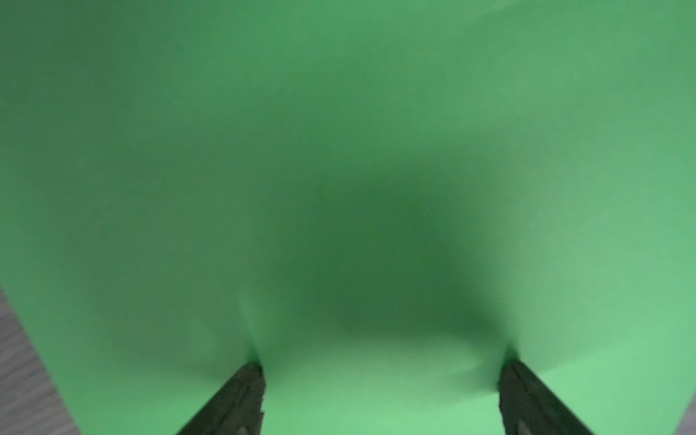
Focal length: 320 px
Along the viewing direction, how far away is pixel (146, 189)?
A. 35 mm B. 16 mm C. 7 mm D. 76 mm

D

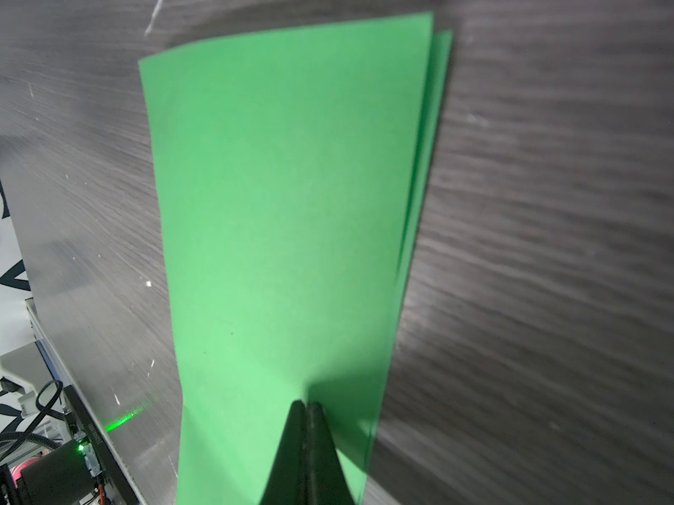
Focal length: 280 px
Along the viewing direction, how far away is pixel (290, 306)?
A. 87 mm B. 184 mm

A

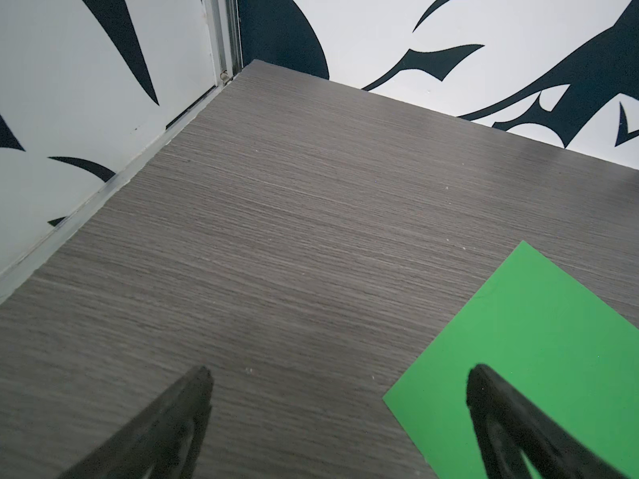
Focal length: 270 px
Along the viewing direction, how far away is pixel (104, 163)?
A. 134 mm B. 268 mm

B

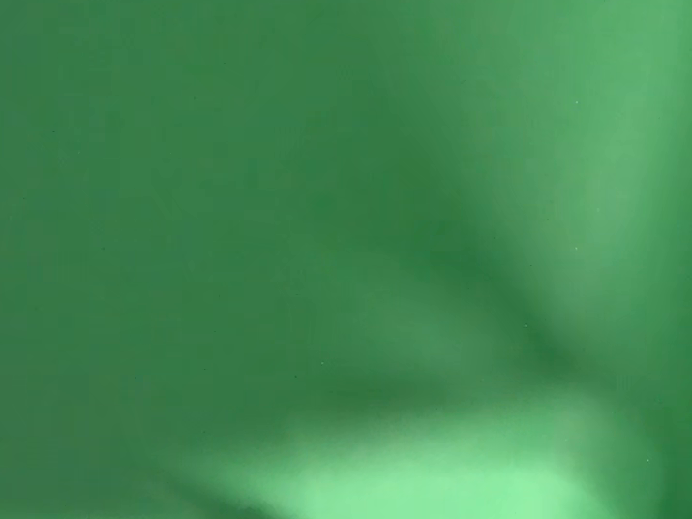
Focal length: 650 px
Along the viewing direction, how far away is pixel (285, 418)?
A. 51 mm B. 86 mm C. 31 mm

B

